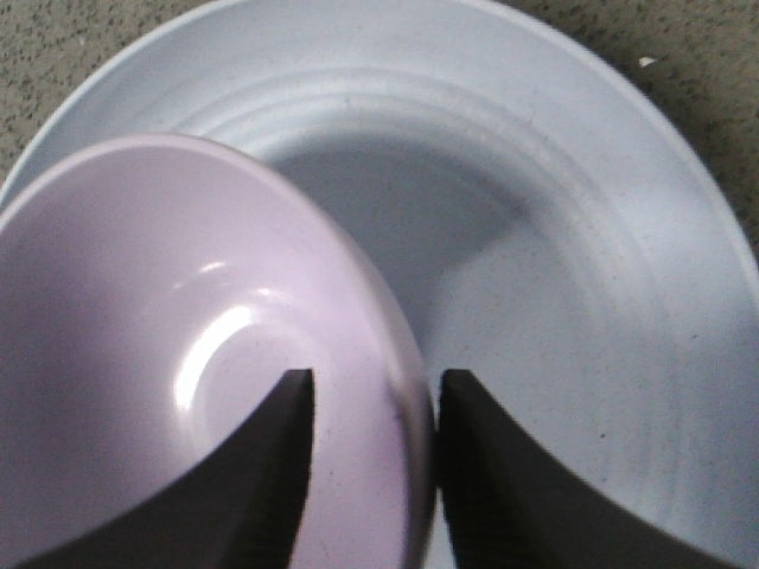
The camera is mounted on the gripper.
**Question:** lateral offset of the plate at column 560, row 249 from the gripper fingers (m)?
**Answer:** 0.05 metres right

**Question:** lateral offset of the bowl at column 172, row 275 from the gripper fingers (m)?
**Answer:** 0.06 metres left

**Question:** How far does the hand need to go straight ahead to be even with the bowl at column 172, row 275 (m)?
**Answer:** 0.06 metres

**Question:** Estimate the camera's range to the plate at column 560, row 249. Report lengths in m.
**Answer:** 0.16 metres

